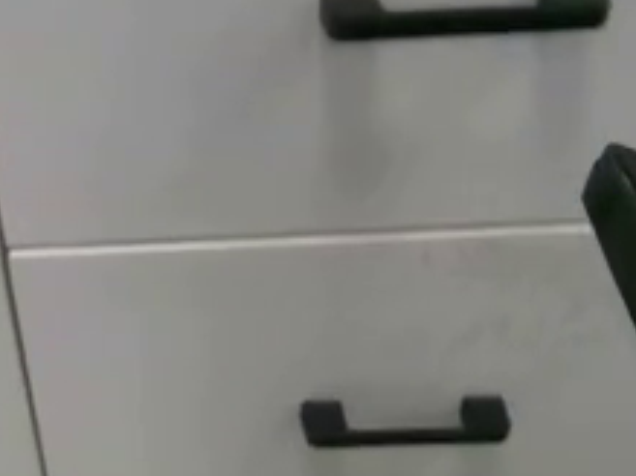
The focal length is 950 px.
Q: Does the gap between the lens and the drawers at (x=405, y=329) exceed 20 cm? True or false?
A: true
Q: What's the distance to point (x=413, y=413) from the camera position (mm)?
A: approx. 487 mm
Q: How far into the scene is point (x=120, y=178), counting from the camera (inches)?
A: approx. 14.7 in
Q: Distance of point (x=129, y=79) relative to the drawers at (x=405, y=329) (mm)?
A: approx. 181 mm
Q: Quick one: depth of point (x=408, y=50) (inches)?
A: approx. 14.2 in
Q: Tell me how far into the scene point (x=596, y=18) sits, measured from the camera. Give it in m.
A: approx. 0.349 m
